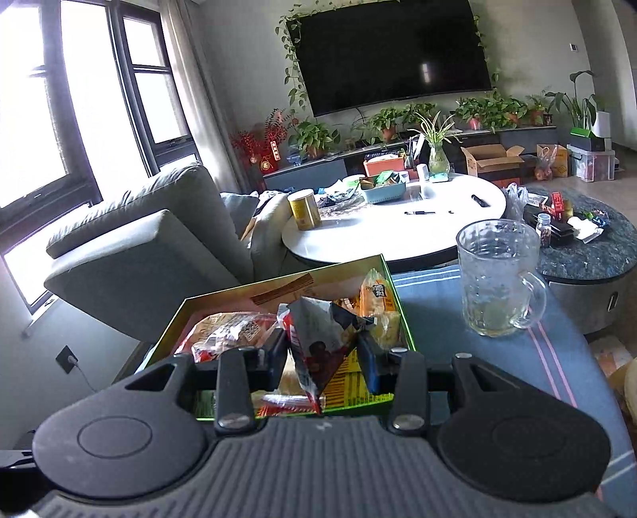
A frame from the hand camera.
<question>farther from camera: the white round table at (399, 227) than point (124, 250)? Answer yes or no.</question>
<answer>Yes.</answer>
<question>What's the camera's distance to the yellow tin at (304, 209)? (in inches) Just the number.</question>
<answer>36.5</answer>
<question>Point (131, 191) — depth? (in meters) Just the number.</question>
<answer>0.557</answer>
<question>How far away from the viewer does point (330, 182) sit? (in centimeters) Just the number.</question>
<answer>229.1</answer>
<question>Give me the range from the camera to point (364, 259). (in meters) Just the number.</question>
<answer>0.349</answer>
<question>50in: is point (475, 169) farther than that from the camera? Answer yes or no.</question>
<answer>Yes.</answer>
